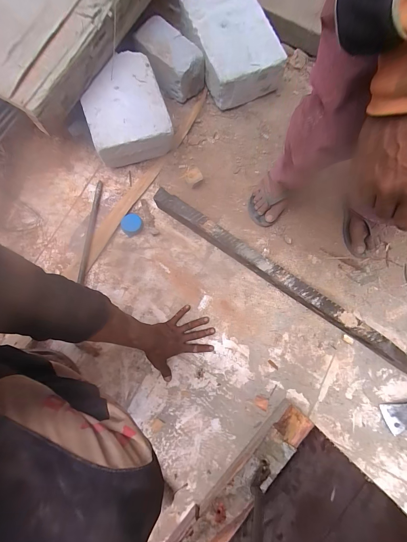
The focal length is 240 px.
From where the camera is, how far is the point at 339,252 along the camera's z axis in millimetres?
651

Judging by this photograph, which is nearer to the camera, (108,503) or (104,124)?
(108,503)

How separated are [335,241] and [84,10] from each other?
81.1 centimetres

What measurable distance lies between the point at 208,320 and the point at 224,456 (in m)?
0.315

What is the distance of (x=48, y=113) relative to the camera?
1.768 ft

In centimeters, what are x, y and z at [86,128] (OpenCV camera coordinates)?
(-31.9, -39.0, 66.0)

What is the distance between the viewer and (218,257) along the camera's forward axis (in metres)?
0.651

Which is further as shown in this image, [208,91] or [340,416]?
[208,91]

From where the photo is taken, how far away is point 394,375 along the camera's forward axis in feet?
1.975

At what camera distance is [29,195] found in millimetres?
667

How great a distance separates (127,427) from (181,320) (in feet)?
1.106

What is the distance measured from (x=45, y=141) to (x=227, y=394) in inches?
33.57

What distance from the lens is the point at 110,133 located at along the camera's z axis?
592 mm

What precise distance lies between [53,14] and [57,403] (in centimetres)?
80.8

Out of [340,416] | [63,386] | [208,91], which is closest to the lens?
[63,386]

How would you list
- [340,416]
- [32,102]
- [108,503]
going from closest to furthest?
[108,503], [32,102], [340,416]

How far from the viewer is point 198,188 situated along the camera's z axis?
0.704 meters

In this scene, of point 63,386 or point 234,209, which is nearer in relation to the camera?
point 63,386

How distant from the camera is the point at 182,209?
1.953ft

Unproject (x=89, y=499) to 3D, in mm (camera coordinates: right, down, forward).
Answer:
(-103, 207, 219)

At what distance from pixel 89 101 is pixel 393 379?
3.335 ft

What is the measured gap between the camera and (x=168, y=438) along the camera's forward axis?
0.575 m

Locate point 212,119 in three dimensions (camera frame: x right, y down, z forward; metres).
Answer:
(0.028, -0.445, 0.711)
